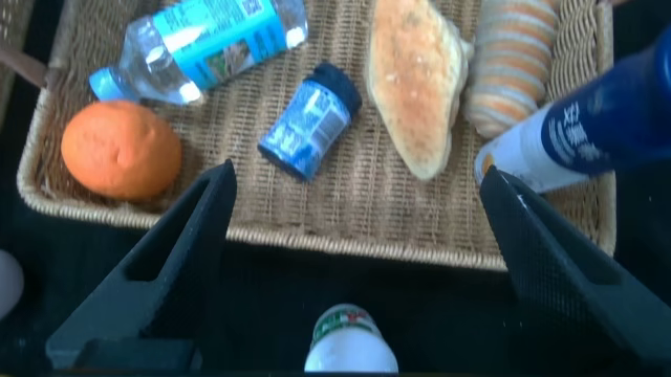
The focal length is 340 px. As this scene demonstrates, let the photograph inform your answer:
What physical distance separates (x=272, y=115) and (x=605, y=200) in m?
0.26

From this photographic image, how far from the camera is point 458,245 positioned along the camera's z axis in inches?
11.07

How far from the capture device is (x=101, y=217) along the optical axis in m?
0.22

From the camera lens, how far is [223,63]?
0.873ft

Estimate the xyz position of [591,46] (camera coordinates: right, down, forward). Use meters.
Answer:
(0.195, -0.110, 0.254)

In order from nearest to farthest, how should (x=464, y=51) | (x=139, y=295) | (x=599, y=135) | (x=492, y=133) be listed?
(x=139, y=295) → (x=599, y=135) → (x=464, y=51) → (x=492, y=133)

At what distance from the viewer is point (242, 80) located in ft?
1.00

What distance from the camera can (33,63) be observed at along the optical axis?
8.95 inches

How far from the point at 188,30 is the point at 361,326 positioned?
23.6cm

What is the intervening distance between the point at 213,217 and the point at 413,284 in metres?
0.22

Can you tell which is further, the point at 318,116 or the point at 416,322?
the point at 416,322

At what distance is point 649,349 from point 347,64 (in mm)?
287

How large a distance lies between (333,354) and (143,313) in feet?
0.41

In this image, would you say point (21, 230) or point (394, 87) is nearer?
point (394, 87)

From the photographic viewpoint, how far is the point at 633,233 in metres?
0.28

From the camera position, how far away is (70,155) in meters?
0.22

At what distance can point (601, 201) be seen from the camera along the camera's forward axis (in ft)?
0.74

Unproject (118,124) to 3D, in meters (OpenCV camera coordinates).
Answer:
(-0.142, -0.045, 0.224)

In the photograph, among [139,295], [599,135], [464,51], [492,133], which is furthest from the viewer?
[492,133]

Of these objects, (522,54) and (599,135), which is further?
(522,54)

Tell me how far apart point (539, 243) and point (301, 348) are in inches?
8.91

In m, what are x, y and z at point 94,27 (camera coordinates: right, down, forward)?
(-0.189, -0.130, 0.266)

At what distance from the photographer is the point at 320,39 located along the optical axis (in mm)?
310
